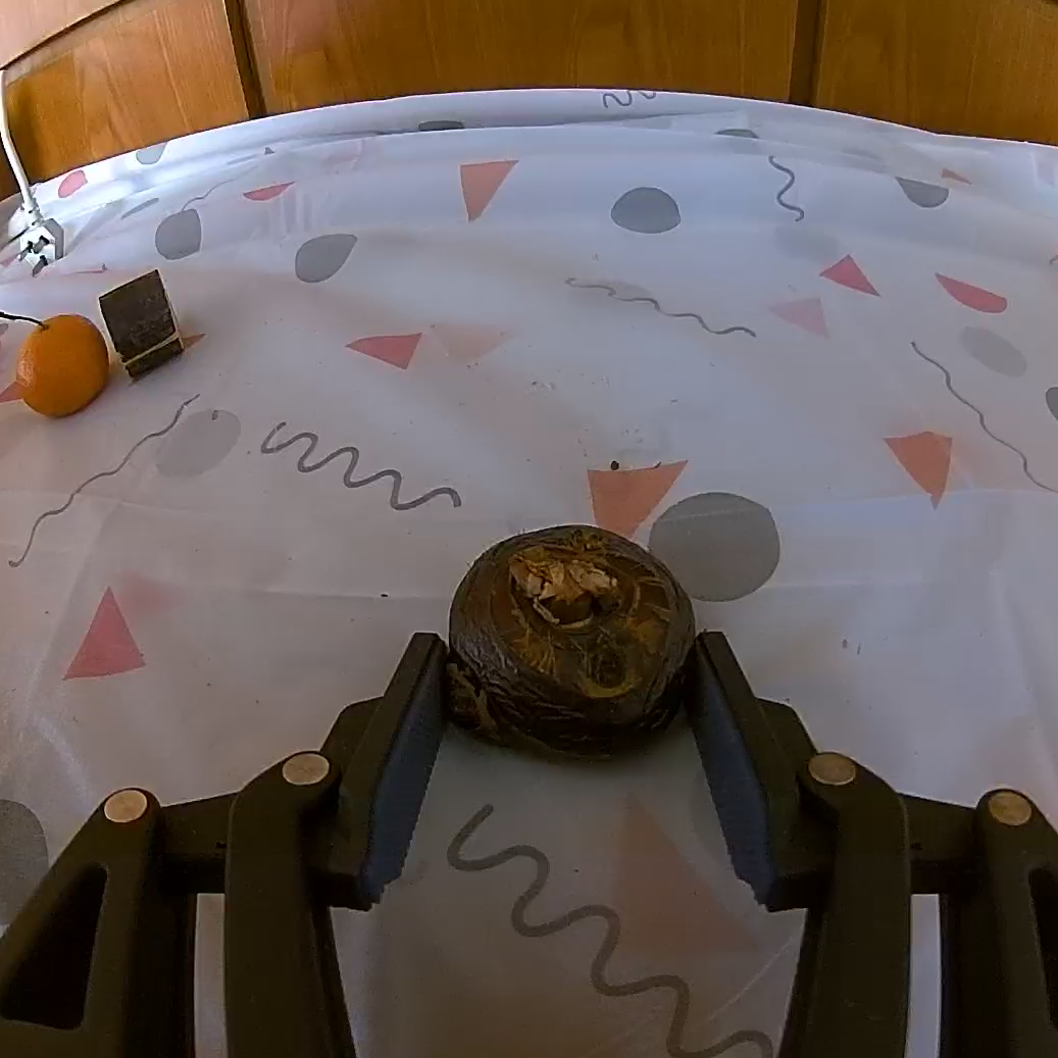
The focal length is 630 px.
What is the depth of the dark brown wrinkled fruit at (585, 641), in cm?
11.1
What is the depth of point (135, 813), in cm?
6.1
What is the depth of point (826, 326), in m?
0.204
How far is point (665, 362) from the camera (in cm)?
19.0
